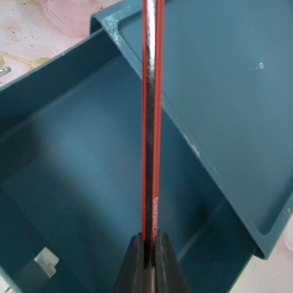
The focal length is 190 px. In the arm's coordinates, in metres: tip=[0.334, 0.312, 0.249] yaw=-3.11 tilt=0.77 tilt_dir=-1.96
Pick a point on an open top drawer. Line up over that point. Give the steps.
Open top drawer: pixel (83, 161)
Where the gripper would land: (114, 218)
Offset right in the picture ~ -0.030 m
Offset up in the picture ~ 0.046 m
Picture right, in the arm's axes = (cos(yaw), sin(yaw)) = (cos(-3.11), sin(-3.11)) = (-1.000, -0.032)
Picture up, in the arm's axes = (-sin(yaw), cos(yaw)) = (0.032, -1.000)
Move = offset right * picture right + offset up * picture up = -0.030 * (-1.000, -0.032) + 0.046 * (0.032, -1.000) = (0.031, -0.045) m
Goal = tip + move = (0.334, 0.312) + (0.031, -0.045) = (0.365, 0.267) m
Distance to move = sqrt(0.031**2 + (-0.045)**2) = 0.055 m
Lined up before the move (within 0.02 m)? 0.055 >= 0.02, so no
